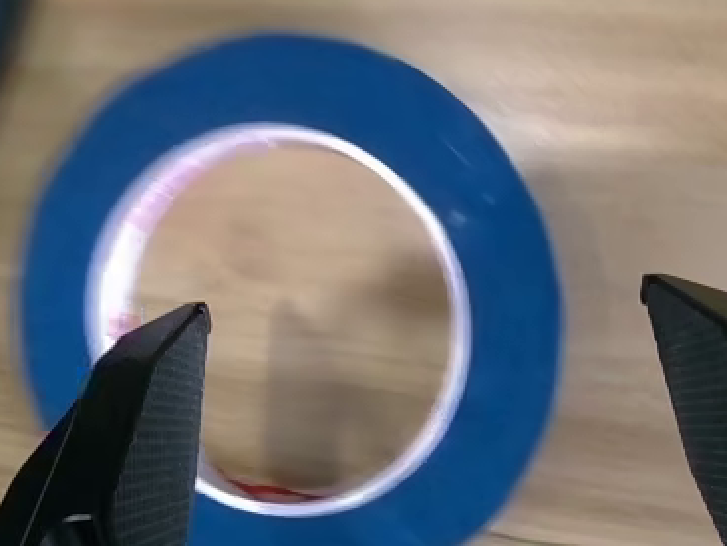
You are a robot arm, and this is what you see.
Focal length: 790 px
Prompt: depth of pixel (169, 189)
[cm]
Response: Depth: 18.8 centimeters.

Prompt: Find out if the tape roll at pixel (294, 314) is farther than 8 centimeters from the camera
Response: Yes

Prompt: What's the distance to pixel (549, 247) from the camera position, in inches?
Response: About 6.7 inches from the camera.

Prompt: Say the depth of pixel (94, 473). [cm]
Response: It's roughly 8.4 centimeters from the lens.

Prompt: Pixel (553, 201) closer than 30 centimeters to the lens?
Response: Yes

